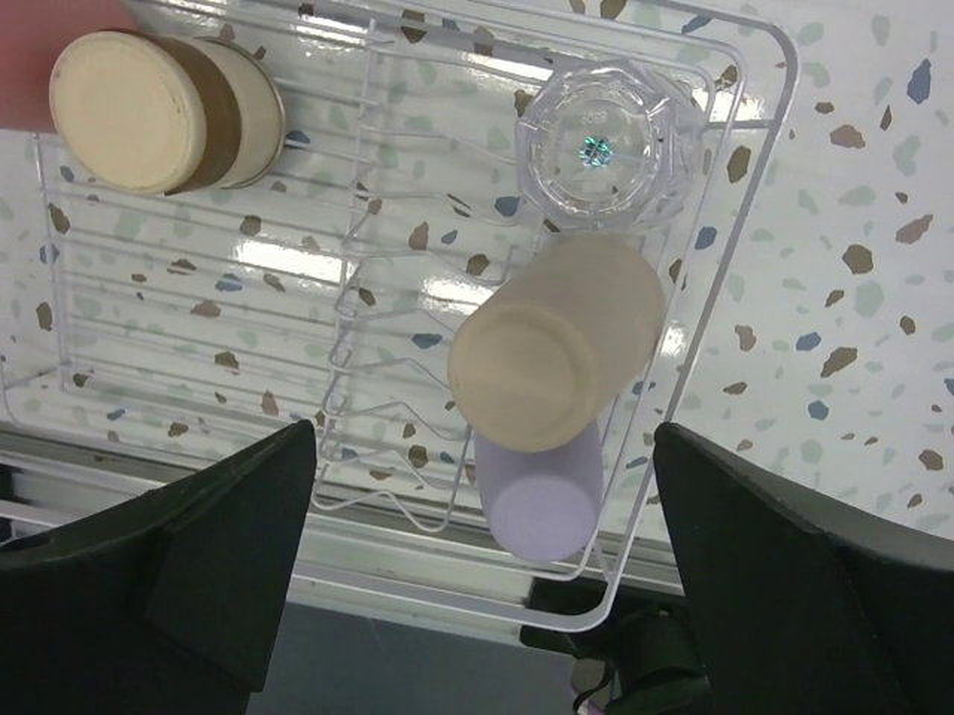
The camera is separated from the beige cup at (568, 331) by 208 mm.
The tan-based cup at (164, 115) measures 65 mm across.
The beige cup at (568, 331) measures 59 mm across.
